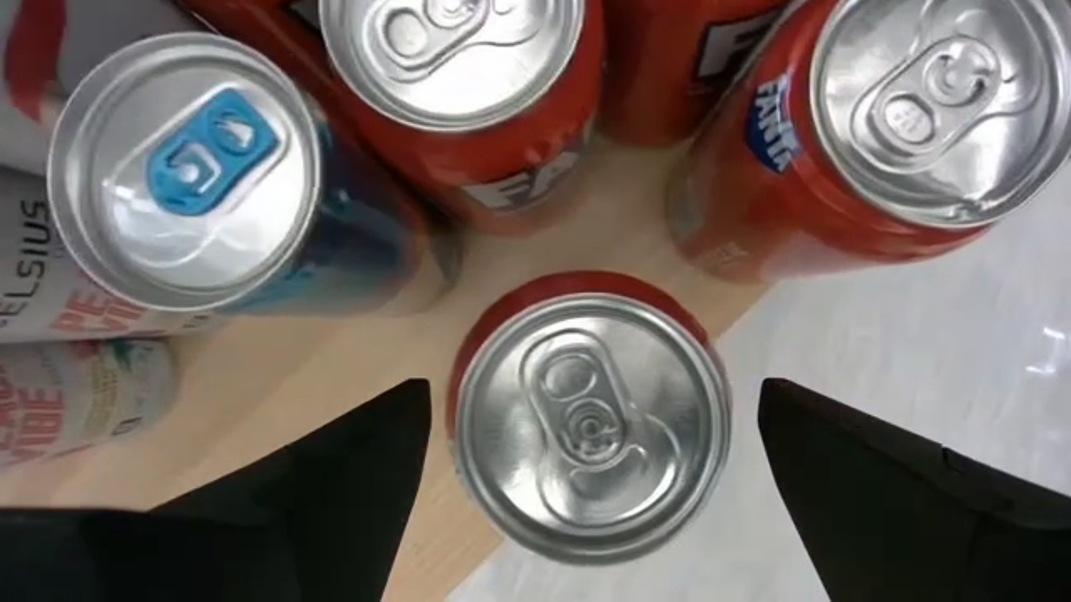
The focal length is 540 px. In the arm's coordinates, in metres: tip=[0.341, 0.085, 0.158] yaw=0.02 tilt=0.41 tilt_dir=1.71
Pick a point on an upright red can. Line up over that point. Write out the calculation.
Upright red can: at (584, 417)
Going straight down, the gripper lands at: (590, 400)
Offset right in the image ≈ -0.002 m
Offset up in the image ≈ -0.002 m
Image right, in the arm's axes = (cos(yaw), sin(yaw)) = (cos(0.02), sin(0.02)) = (1.000, 0.020)
Image up, in the arm's axes = (-sin(yaw), cos(yaw)) = (-0.020, 1.000)
Move = offset right · image right + offset up · image up = -0.002 · (1.000, 0.020) + (-0.002) · (-0.020, 1.000) = (-0.002, -0.002) m
Target = tip + move = (0.341, 0.085) + (-0.002, -0.002) = (0.339, 0.083) m
Length of the move = √((-0.002)² + (-0.002)²) = 0.003 m
Lined up before the move (within 0.02 m)? 0.003 < 0.02, so yes
